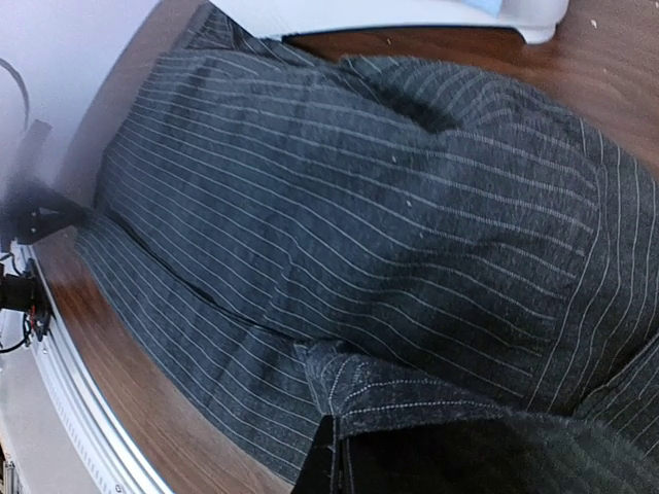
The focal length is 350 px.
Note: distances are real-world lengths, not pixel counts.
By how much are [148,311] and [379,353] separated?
22.7cm

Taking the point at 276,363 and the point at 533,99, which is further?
the point at 276,363

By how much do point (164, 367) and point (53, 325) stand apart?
328 millimetres

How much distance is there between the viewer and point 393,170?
0.168 meters

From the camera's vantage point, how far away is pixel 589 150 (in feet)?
0.469

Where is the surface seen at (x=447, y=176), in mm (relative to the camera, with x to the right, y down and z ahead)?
(51, -31, 150)

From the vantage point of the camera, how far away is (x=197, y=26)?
426 millimetres

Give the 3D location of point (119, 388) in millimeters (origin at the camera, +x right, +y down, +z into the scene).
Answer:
(-235, 158, 311)

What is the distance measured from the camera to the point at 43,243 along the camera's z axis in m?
0.504

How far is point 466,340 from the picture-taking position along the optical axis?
0.536 ft

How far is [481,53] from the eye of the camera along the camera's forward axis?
228 millimetres

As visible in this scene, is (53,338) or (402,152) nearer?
(402,152)

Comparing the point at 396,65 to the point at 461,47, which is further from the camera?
the point at 461,47

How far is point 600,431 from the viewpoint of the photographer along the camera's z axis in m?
0.116

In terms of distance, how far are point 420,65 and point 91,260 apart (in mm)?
420

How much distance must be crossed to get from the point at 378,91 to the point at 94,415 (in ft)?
1.521

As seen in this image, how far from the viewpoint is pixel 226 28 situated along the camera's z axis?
368 millimetres

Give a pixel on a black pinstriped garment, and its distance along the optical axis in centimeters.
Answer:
[360,206], 18.4 centimeters
